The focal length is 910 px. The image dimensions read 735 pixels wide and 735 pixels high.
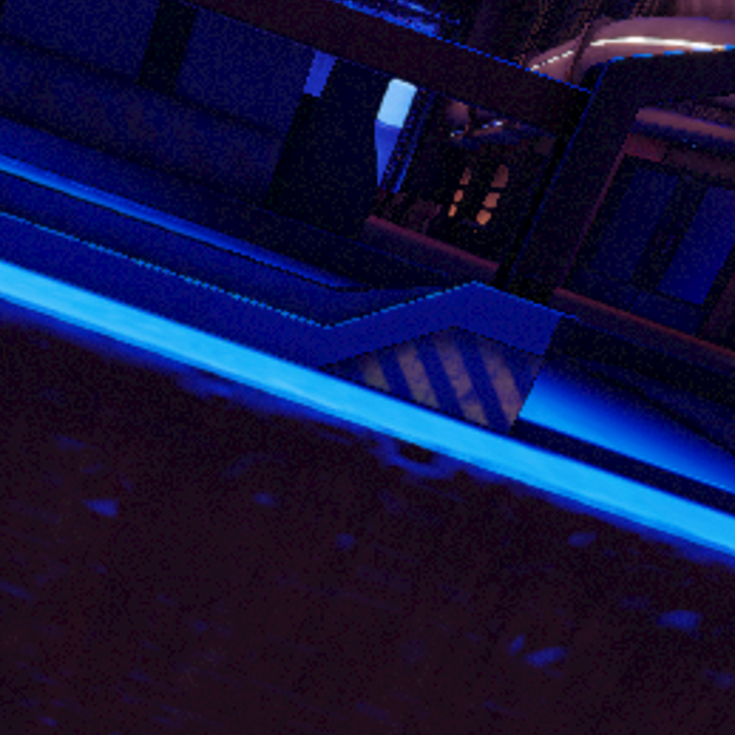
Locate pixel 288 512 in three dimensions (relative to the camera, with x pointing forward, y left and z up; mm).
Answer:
(904, 82, -147)

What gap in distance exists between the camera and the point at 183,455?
34.7 inches

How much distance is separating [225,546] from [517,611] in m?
0.30

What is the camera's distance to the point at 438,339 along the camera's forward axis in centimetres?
108

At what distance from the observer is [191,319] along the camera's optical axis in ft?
3.35

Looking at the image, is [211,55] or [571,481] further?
[211,55]

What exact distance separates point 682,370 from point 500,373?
399cm

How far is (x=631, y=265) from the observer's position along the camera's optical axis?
18.8 metres

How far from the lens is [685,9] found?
18.6 meters

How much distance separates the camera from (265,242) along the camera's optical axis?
177 inches

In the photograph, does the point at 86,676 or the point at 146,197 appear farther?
the point at 146,197

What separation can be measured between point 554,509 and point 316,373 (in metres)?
0.29

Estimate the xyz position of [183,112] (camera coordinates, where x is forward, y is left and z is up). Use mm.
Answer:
(5035, 1024, 1348)

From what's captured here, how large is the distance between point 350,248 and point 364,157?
97 centimetres

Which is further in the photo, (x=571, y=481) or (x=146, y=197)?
(x=146, y=197)

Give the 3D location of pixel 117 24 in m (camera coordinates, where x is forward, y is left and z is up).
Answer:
(4.95, 1.35, 1.79)

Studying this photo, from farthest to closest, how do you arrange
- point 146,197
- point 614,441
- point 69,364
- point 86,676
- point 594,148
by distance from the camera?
point 146,197, point 614,441, point 594,148, point 86,676, point 69,364

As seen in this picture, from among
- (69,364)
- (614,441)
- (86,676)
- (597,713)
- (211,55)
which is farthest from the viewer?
(211,55)

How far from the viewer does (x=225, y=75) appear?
5059mm

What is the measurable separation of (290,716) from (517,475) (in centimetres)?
35

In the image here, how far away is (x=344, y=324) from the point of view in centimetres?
104

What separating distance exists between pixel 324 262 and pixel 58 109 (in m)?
1.75

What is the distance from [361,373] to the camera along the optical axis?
1.08m
